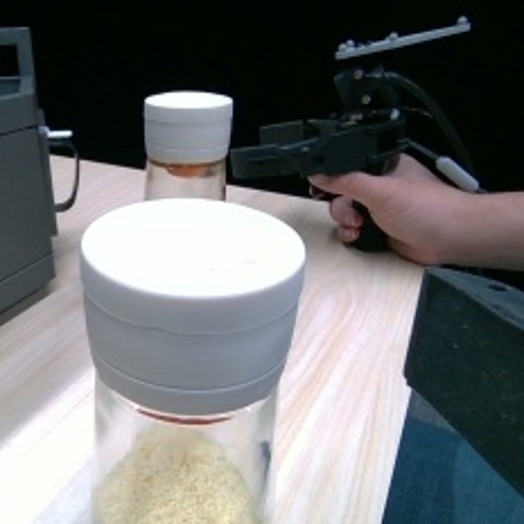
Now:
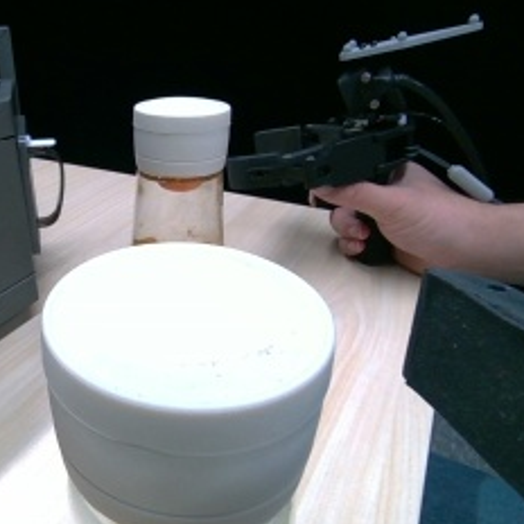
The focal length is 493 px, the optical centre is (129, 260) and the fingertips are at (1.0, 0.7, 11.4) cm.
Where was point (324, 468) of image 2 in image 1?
[314, 417]
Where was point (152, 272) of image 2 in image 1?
[162, 217]
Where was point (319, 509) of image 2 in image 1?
[307, 451]
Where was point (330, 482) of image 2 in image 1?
[319, 430]
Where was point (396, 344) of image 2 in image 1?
[383, 319]
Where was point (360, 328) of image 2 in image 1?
[351, 305]
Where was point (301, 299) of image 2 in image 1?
[279, 233]
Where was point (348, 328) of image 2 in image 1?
[341, 304]
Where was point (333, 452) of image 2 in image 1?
[322, 405]
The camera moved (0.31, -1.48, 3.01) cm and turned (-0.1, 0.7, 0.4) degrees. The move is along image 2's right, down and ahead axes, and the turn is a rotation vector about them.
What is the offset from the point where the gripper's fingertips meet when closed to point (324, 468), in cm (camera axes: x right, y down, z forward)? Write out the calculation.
Match in image 1: (314, 417)
Lens distortion: small
With the camera's turn undone = (314, 417) rotated by (0.1, -0.7, -0.4) degrees = (308, 414)
Shift in y = 414 - 468 = -54 px
Pixels from centre = 414 - 260 = 154 px
Depth = (focal length * move down - pixels from centre * move ahead) / shift = (493 * (-1.48) - 154 * 3.01) / (-54) = (-729.64 - 463.54) / (-54) = -1193.18 / (-54) = 22.1 cm
Right of the camera ≈ 8.8 cm
Down from the camera ≈ 9.4 cm
From the fingertips = (right, down, depth) - fingertips = (8.8, 9.4, 22.1) - (1.0, 0.7, 11.4) = (7.8, 8.7, 10.7) cm
Between the fingers? no
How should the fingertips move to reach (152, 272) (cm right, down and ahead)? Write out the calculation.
Match in image 1: (162, 217)
Lens distortion: small
With the camera's turn undone = (162, 217) rotated by (0.1, -0.7, -0.4) degrees = (156, 216)
Shift in y = 216 - 272 = -56 px
Pixels from centre = 216 - 260 = -44 px
Depth = (focal length * move down - pixels from centre * move ahead) / shift = (493 * (-1.48) - (-44) * 3.01) / (-56) = (-729.64 - (-132.44)) / (-56) = -597.2 / (-56) = 10.7 cm
Right of the camera = (x - centre x) * depth / focal length = (152 - 129) * 10.7 / 493 = 0.5 cm
Down from the camera = (y - centre y) * depth / focal length = (272 - 260) * 10.7 / 493 = 0.3 cm
From the fingertips = (right, down, depth) - fingertips = (0.5, 0.3, 10.7) - (1.0, 0.7, 11.4) = (-0.5, -0.4, -0.7) cm
Between the fingers? yes
